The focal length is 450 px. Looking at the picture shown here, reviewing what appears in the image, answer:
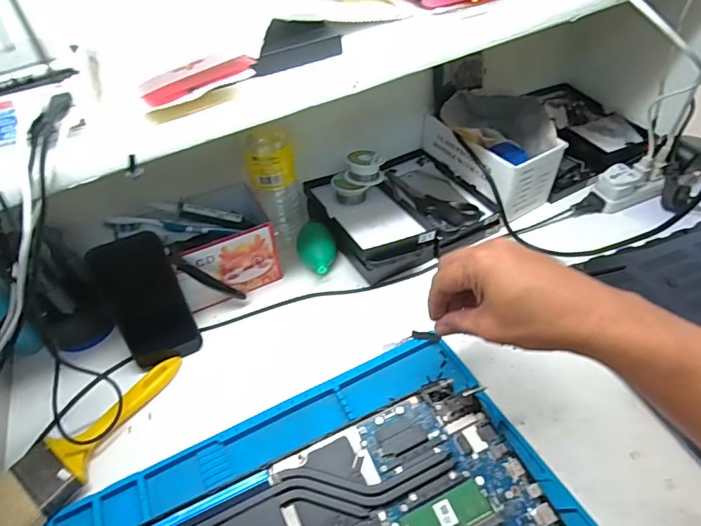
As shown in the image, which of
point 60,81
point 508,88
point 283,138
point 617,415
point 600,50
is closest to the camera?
point 60,81

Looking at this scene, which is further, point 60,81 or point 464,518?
point 464,518

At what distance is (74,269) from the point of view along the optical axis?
49.1 cm

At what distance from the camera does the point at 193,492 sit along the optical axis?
40.1 centimetres

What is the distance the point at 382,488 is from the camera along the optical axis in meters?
0.360

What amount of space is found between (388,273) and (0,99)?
0.398 meters

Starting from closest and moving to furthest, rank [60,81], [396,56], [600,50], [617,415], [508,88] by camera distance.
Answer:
[60,81] → [396,56] → [617,415] → [600,50] → [508,88]

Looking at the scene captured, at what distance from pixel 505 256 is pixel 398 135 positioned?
1.226ft

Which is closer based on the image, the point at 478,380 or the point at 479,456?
the point at 479,456

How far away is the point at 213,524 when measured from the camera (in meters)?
0.342

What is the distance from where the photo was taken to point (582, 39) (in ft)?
2.403

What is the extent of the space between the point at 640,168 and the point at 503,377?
14.59 inches

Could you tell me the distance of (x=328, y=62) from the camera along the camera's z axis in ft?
1.257

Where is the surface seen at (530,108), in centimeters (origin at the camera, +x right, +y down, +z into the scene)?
(23.9, -20.6, 62.0)

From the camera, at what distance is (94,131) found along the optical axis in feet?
1.040

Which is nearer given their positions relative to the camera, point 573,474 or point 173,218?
point 573,474

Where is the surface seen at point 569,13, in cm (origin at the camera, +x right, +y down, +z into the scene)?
(20.8, -23.9, 44.7)

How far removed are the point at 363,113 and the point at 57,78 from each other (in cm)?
41.6

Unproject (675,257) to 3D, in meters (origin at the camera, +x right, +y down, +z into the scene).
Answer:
(0.379, -0.007, 0.555)

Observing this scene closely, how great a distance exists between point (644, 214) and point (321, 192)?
0.427 m

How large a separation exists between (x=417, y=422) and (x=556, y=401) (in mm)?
153

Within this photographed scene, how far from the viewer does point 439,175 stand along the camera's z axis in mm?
681

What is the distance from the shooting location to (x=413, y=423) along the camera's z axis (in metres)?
0.391
